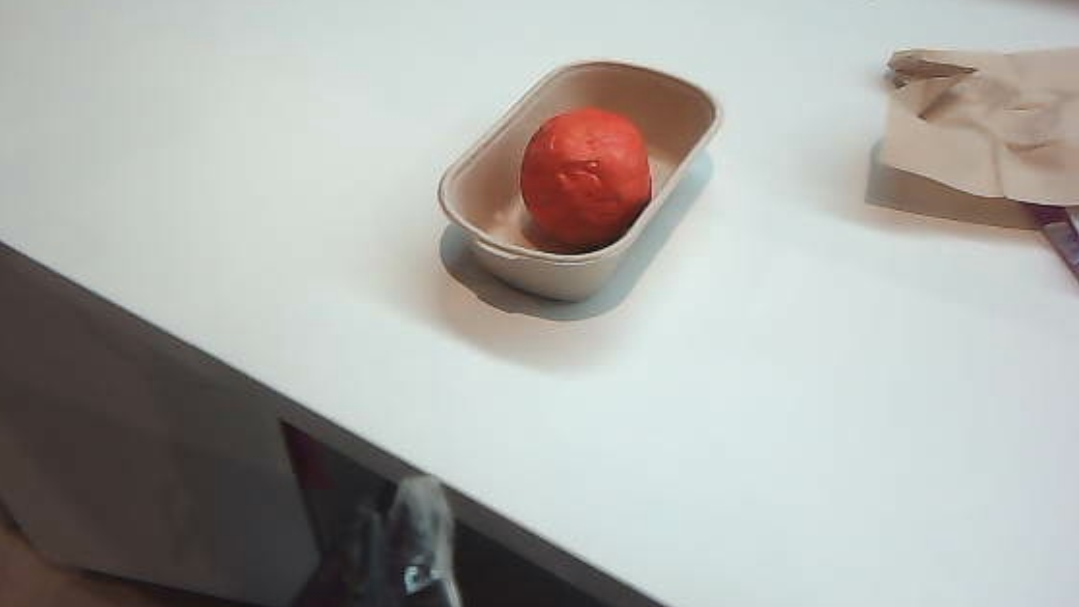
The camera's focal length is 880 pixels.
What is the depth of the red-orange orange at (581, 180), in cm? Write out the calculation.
True size ≈ 7.0 cm
Endpoints: (521, 192), (651, 168)
Size in pixels = sqrt((651 - 521)^2 + (192 - 168)^2) = 132 px
Distance = focal length * true size / size in pixels = 880 * 7.0 / 132 = 46.7 cm
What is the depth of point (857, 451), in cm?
39.4
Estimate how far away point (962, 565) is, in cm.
35.2
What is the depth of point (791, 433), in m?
0.402
